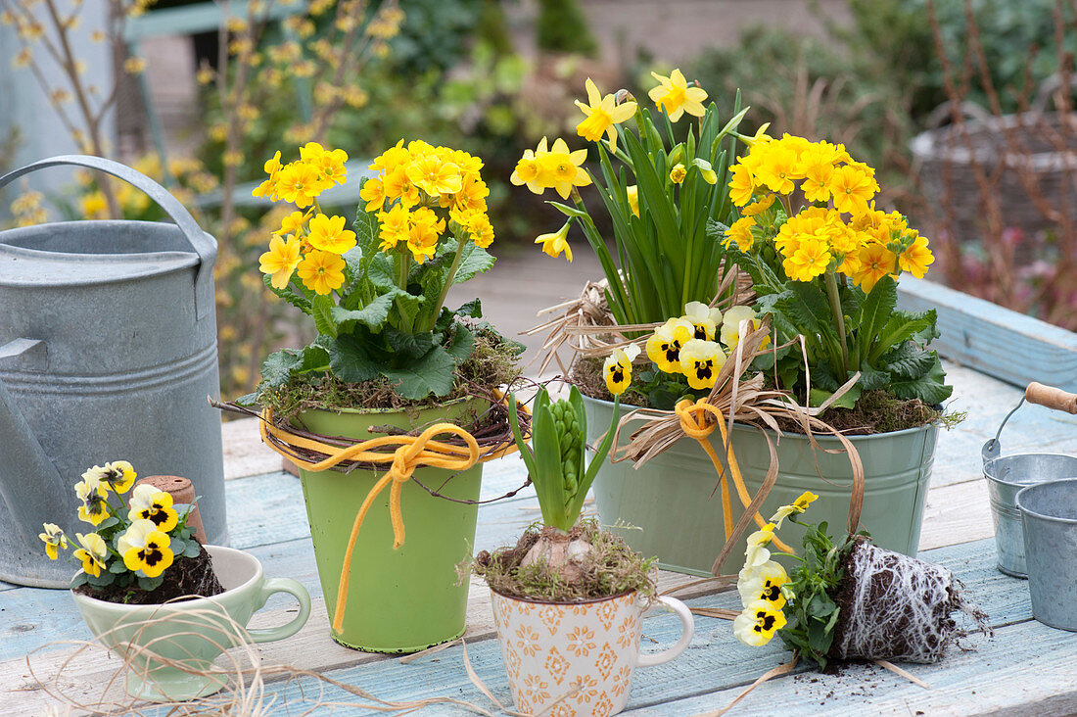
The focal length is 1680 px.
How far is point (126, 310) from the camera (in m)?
1.074
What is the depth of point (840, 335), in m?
1.043
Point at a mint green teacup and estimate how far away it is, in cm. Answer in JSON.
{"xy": [191, 630], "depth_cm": 94.3}
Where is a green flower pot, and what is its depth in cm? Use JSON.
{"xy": [693, 497], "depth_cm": 108.9}
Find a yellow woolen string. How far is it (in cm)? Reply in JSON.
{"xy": [701, 435], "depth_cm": 104.2}
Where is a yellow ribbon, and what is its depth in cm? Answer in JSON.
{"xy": [395, 474], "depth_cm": 94.6}
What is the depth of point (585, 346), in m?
1.140
